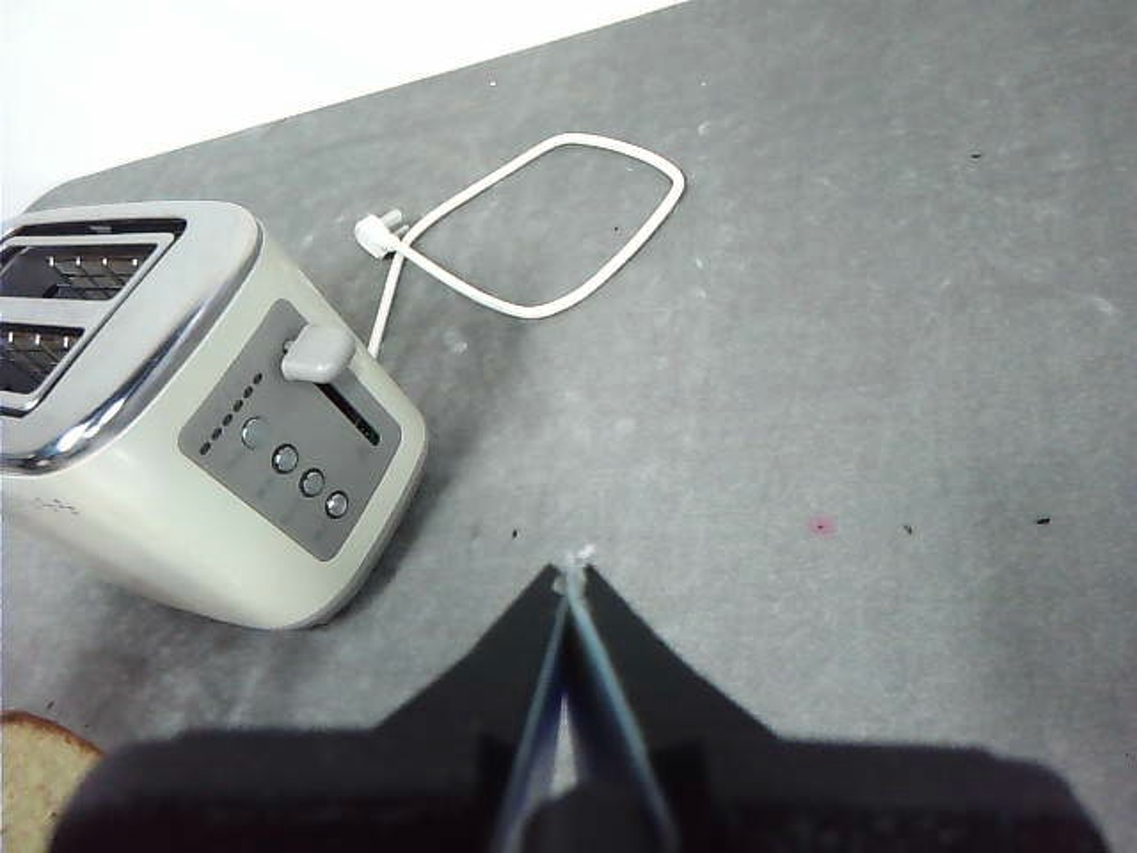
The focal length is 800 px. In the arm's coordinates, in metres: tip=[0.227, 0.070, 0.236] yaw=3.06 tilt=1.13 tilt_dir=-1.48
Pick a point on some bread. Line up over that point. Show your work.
Bread: at (48, 759)
Spot straight below the gripper: below the image
Error right in the image ≈ -0.366 m
Error up in the image ≈ 0.074 m
Image right, in the arm's axes = (cos(yaw), sin(yaw)) = (cos(3.06), sin(3.06)) = (-0.997, 0.082)
Image up, in the arm's axes = (-sin(yaw), cos(yaw)) = (-0.082, -0.997)
Move = error right × image right + error up × image up = -0.366 × (-0.997, 0.082) + 0.074 × (-0.082, -0.997) = (0.359, -0.104) m
Target = tip + move = (0.227, 0.070) + (0.359, -0.104) = (0.586, -0.034) m
Distance to move = √(0.359² + (-0.104)²) = 0.374 m
Lined up already (within 0.02 m)? 0.374 ≥ 0.02, so no
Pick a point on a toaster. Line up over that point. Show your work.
Toaster: at (206, 434)
Spot straight below the gripper: below the image
Error right in the image ≈ -0.193 m
Error up in the image ≈ 0.149 m
Image right, in the arm's axes = (cos(yaw), sin(yaw)) = (cos(3.06), sin(3.06)) = (-0.997, 0.082)
Image up, in the arm's axes = (-sin(yaw), cos(yaw)) = (-0.082, -0.997)
Move = error right × image right + error up × image up = -0.193 × (-0.997, 0.082) + 0.149 × (-0.082, -0.997) = (0.180, -0.164) m
Target = tip + move = (0.227, 0.070) + (0.180, -0.164) = (0.407, -0.094) m
Distance to move = √(0.180² + (-0.164)²) = 0.244 m
Lined up already (within 0.02 m)? 0.244 ≥ 0.02, so no
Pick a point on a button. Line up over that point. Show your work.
Button: at (286, 457)
Spot straight below the gripper: below the image
Error right in the image ≈ -0.186 m
Error up in the image ≈ 0.163 m
Image right, in the arm's axes = (cos(yaw), sin(yaw)) = (cos(3.06), sin(3.06)) = (-0.997, 0.082)
Image up, in the arm's axes = (-sin(yaw), cos(yaw)) = (-0.082, -0.997)
Move = error right × image right + error up × image up = -0.186 × (-0.997, 0.082) + 0.163 × (-0.082, -0.997) = (0.172, -0.178) m
Target = tip + move = (0.227, 0.070) + (0.172, -0.178) = (0.399, -0.108) m
Distance to move = √(0.172² + (-0.178)²) = 0.248 m
Lined up already (within 0.02 m)? 0.248 ≥ 0.02, so no
